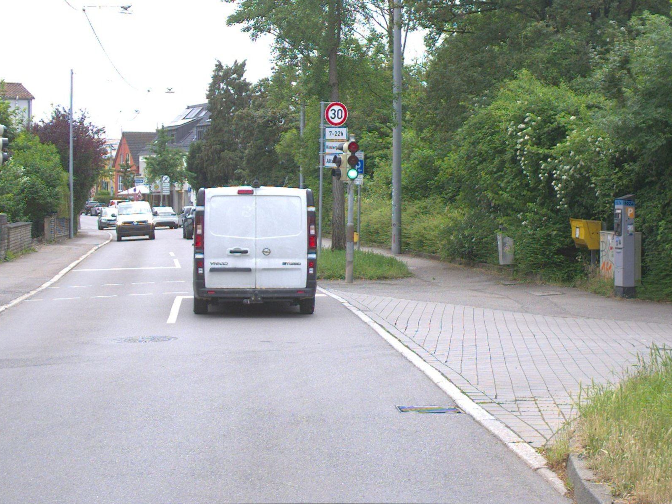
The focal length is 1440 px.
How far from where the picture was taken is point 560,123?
29385 mm

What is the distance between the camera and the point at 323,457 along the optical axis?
9.42m

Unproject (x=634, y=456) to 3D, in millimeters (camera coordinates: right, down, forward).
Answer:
(1711, 1163, 8255)

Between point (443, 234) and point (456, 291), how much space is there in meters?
12.9

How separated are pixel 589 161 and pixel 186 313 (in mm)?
9977

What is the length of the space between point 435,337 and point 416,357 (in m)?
2.98

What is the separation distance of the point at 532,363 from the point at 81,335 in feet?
21.0

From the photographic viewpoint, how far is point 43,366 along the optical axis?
50.2ft

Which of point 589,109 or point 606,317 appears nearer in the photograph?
point 606,317

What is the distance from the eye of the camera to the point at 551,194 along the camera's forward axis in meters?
29.9

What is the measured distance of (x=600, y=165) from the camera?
28217 millimetres

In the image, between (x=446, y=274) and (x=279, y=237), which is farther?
(x=446, y=274)

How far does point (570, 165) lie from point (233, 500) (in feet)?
72.1

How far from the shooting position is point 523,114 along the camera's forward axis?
1169 inches

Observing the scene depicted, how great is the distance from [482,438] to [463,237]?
2596cm

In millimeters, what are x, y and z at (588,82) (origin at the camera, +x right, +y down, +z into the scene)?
(5557, -3713, 31714)

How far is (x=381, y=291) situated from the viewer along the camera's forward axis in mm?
28363

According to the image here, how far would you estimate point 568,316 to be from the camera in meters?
23.8

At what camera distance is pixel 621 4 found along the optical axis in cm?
3913

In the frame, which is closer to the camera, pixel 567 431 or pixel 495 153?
pixel 567 431

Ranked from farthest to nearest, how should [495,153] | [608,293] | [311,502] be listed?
1. [495,153]
2. [608,293]
3. [311,502]

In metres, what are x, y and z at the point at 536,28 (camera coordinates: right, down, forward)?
(5.24, -5.80, 37.62)

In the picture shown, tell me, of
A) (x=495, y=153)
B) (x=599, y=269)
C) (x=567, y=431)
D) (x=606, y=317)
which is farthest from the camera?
(x=495, y=153)
